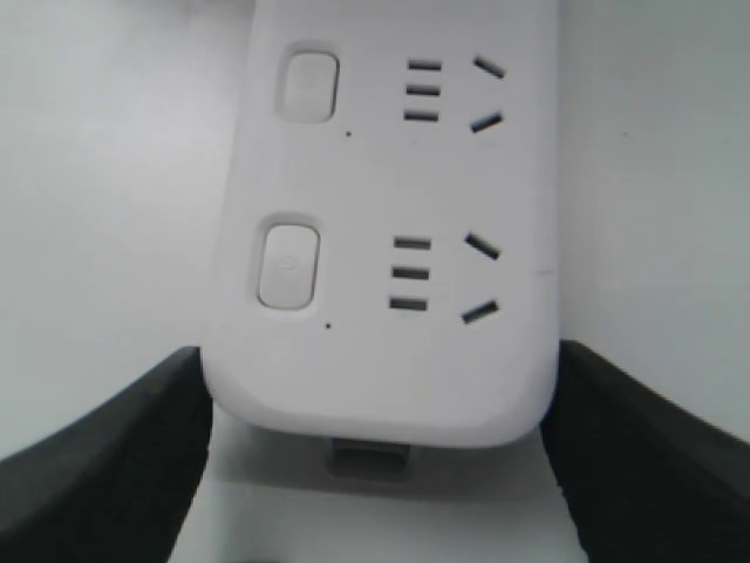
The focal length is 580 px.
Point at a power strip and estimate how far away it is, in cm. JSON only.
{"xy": [383, 307], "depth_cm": 10.3}
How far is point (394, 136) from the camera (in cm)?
11.3
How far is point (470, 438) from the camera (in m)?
0.099
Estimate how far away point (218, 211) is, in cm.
15.2
